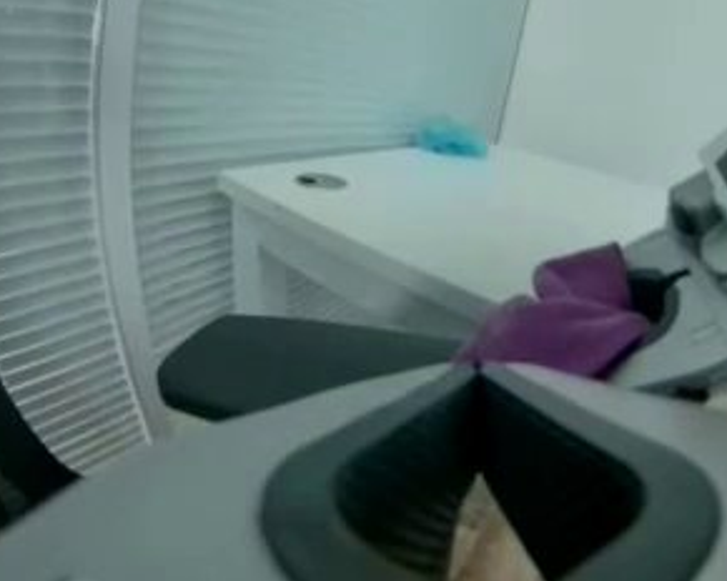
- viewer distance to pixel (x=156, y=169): 0.423 m
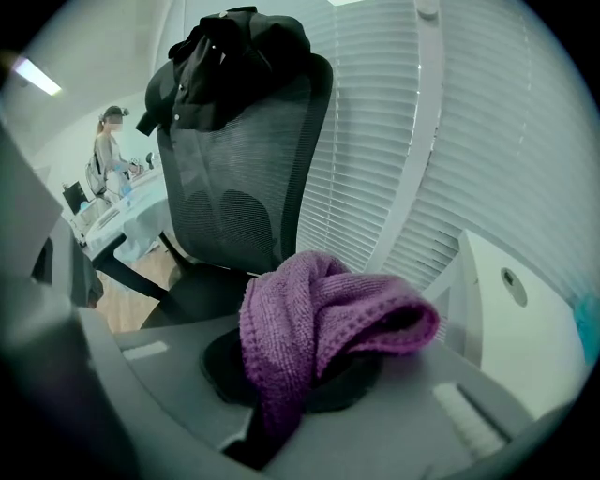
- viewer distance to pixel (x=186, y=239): 0.399 m
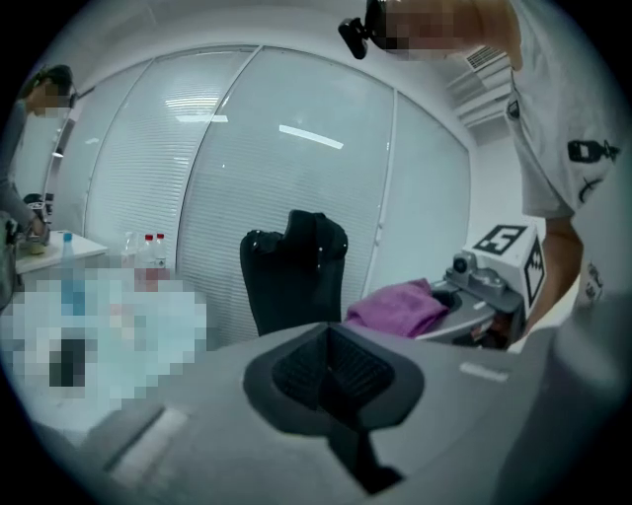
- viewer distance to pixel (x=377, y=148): 0.808 m
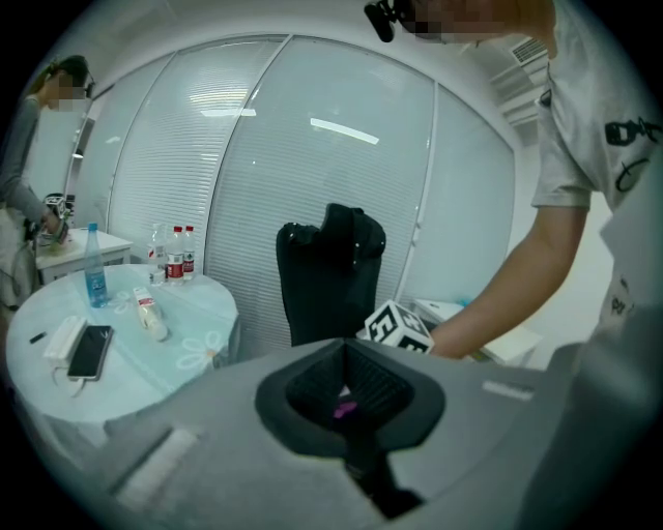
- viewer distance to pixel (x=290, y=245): 0.469 m
